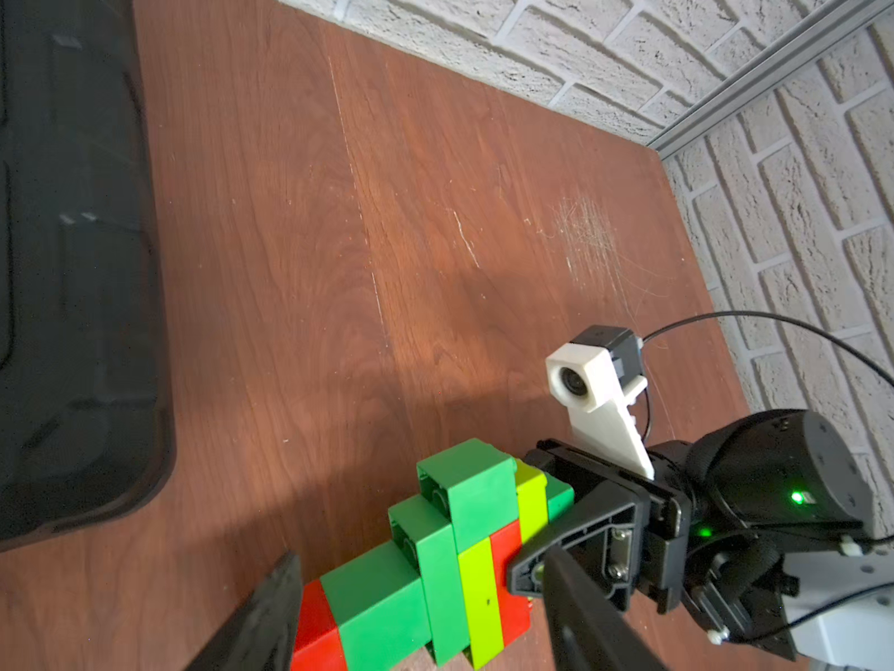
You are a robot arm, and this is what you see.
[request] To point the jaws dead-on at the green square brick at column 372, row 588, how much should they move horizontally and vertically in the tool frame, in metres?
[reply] left by 0.023; down by 0.071
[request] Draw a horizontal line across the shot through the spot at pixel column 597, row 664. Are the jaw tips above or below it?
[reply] above
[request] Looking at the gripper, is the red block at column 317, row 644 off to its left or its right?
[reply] left
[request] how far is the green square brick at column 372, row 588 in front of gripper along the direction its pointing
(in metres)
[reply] 0.037
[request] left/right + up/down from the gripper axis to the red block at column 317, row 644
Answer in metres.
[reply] left by 0.041; down by 0.070
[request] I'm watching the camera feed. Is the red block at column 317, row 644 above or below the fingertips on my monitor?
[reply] below
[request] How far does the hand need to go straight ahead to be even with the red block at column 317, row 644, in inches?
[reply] 0.7
